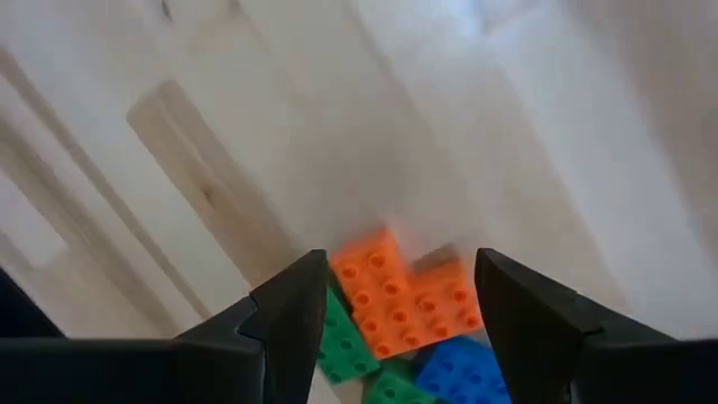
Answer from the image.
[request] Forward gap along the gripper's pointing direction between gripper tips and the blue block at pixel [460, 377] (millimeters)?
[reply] The gripper's remaining advance to be level with the blue block at pixel [460, 377] is 54 mm.
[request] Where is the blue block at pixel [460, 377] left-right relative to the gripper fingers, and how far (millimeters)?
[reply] The lateral move that lines the hand up with the blue block at pixel [460, 377] is 42 mm to the right.
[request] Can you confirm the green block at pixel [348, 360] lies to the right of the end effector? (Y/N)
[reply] N
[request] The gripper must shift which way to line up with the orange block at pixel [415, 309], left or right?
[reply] To center on the orange block at pixel [415, 309], the arm must translate right.
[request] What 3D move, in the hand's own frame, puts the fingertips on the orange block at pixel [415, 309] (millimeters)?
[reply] In the gripper's own frame, the offset from the fingertips to the orange block at pixel [415, 309] is 17 mm to the right, 60 mm down and 60 mm forward.
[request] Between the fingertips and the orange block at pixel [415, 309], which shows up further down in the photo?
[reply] In the photo, the orange block at pixel [415, 309] appears further down.
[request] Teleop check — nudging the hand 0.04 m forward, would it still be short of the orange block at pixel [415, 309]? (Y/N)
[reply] Y
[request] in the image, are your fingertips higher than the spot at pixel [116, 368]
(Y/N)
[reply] Y.
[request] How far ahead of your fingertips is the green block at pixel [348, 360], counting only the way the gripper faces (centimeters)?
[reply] Projected onto the approach axis, the distance from the fingertips to the green block at pixel [348, 360] comes to 6.2 cm.
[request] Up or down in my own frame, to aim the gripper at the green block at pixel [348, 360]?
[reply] For pointing at the green block at pixel [348, 360], the required vertical shift in the gripper's own frame is down.
